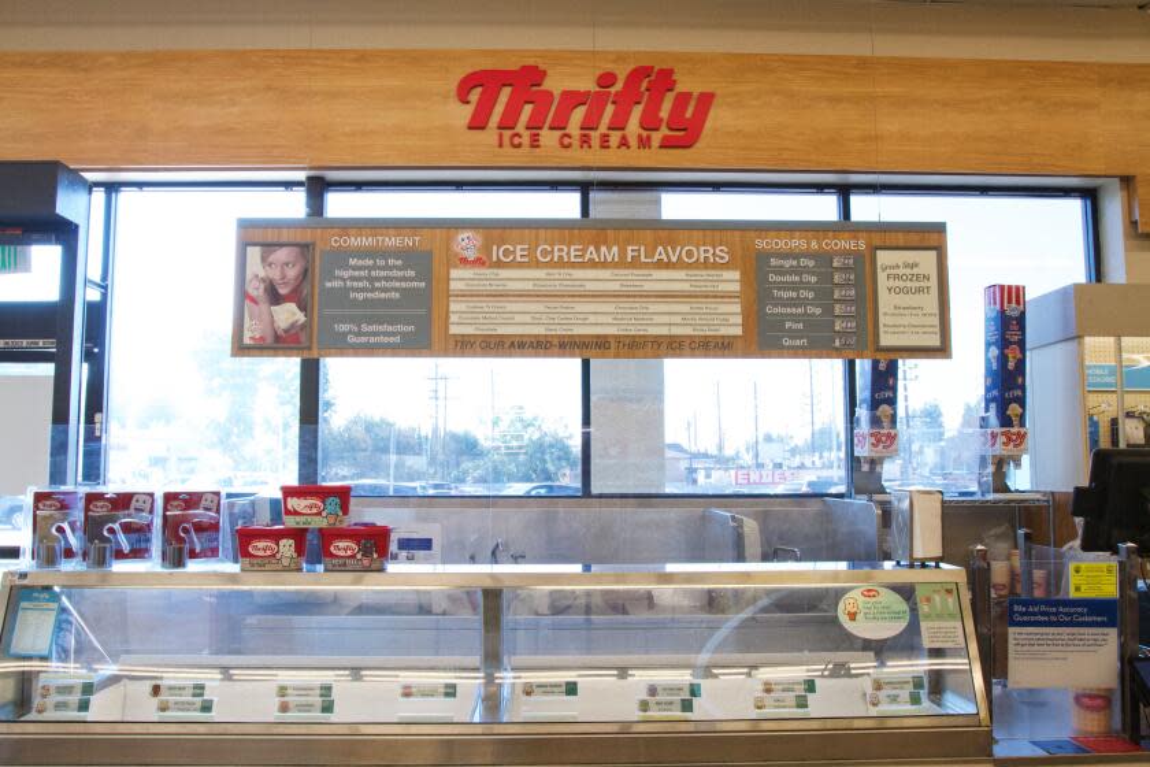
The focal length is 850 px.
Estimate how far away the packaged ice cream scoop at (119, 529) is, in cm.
241.4
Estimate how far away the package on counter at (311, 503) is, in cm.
230.9
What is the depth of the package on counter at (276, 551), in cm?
221.9
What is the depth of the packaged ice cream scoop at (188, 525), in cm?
243.9
